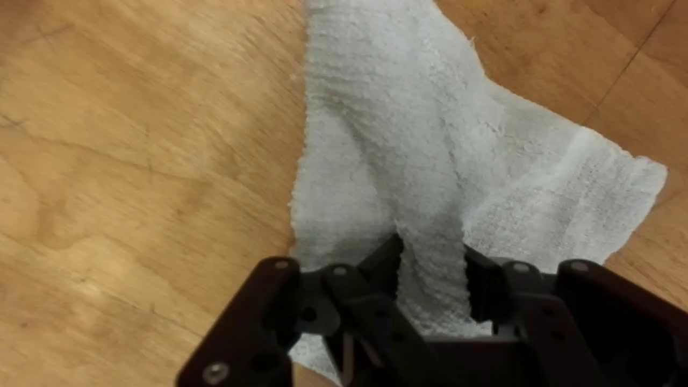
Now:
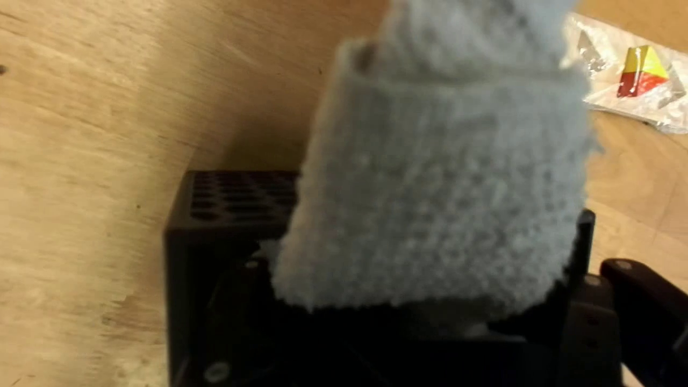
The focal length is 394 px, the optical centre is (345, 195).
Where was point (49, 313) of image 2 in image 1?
out of view
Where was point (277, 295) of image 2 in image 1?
on the gripper
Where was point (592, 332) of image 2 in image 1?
on the gripper
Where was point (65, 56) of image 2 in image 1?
out of view
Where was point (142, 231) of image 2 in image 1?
out of view
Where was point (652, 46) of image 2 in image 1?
out of view
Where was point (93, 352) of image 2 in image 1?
out of view
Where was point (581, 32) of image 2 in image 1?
out of view
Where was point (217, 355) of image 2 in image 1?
on the gripper
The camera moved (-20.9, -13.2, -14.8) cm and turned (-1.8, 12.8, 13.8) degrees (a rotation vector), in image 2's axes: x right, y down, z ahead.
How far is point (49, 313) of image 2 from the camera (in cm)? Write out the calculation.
Match in image 1: out of view, so can't triangulate
Depth ≈ 20.0 cm
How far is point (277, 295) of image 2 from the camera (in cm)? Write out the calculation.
Match in image 1: it moves with the camera, so can't triangulate
Depth ≈ 10.3 cm
